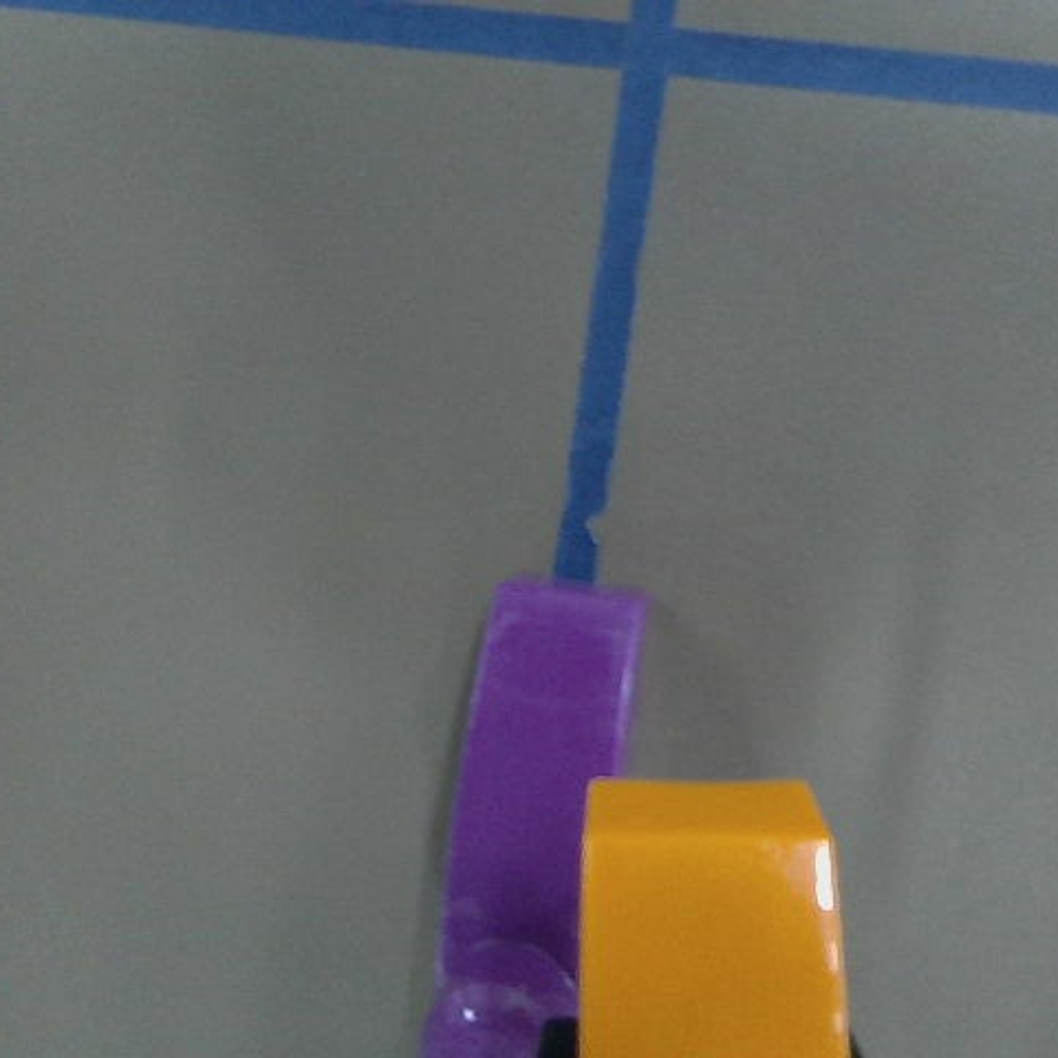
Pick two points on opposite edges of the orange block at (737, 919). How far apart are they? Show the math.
Actual size: about 3.1 cm
Edge pixels: (583, 919), (840, 919)
Size in pixels = 840 - 583 = 257 px
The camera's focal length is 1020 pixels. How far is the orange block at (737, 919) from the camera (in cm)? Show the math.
Depth = focal length * actual size / size in pixels = 1020 * 3.1 / 257 = 12.3 cm
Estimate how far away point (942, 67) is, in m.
0.22
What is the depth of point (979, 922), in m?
0.22
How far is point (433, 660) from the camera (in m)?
0.23
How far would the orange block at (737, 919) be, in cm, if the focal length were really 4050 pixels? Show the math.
Depth = focal length * actual size / size in pixels = 4050 * 3.1 / 257 = 48.9 cm
